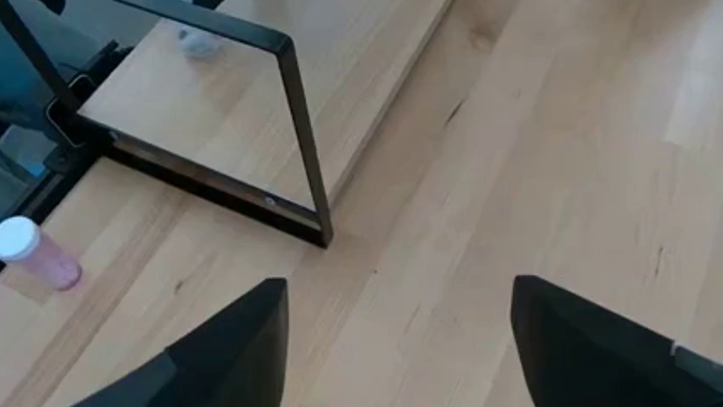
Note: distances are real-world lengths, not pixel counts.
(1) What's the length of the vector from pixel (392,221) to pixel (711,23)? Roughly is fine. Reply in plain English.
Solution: Straight line: 32 cm.
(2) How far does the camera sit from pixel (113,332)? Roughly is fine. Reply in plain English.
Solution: About 35 cm from the camera.
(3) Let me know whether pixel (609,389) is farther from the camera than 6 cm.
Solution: yep
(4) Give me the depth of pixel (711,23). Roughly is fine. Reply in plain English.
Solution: Estimated at 45 cm.
